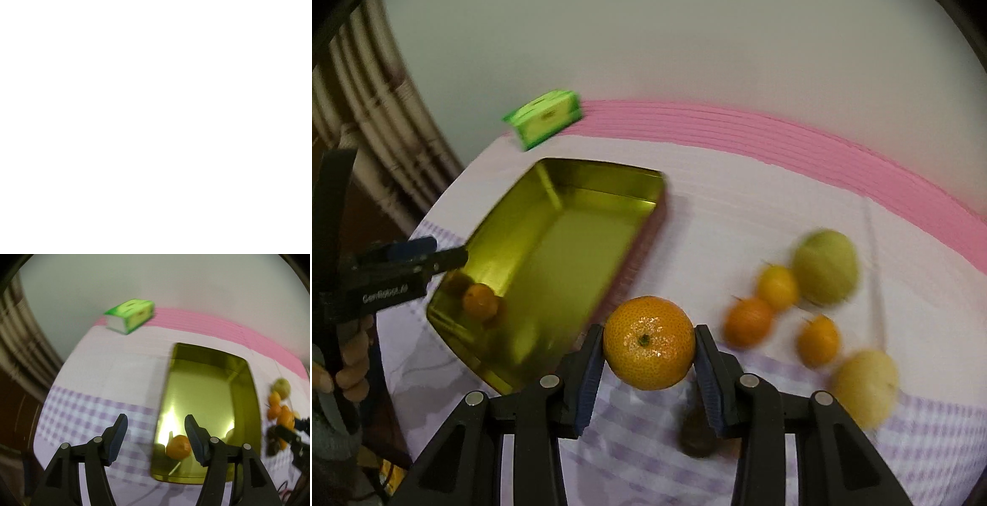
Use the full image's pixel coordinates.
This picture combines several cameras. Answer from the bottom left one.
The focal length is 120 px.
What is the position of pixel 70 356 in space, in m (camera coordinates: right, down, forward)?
(-0.255, -0.088, 0.282)

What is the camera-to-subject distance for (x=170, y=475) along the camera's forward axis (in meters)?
0.148

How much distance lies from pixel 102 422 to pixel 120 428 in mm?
122

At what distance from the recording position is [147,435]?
184 millimetres

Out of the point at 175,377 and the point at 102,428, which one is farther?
the point at 175,377

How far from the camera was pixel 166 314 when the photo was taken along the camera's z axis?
1.224 ft

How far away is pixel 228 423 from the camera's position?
0.619 ft

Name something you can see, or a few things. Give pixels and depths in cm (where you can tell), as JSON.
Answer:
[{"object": "bright green rectangular tissue box", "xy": [130, 316], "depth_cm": 27.7}, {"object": "pink band", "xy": [213, 322]}, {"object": "shiny gold rectangular metal tin", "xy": [203, 389], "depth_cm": 22.4}]

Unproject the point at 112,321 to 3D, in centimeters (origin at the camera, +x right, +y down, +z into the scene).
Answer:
(-12.6, -18.9, 29.8)

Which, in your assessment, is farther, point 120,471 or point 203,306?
point 203,306

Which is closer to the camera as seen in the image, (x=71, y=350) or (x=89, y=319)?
(x=89, y=319)

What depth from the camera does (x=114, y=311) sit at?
0.281 meters

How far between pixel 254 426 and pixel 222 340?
268 millimetres

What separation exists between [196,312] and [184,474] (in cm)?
50.3

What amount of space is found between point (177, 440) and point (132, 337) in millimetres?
278

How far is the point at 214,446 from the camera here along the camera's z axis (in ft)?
0.220

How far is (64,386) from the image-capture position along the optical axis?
23.1cm

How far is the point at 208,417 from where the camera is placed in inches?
7.75
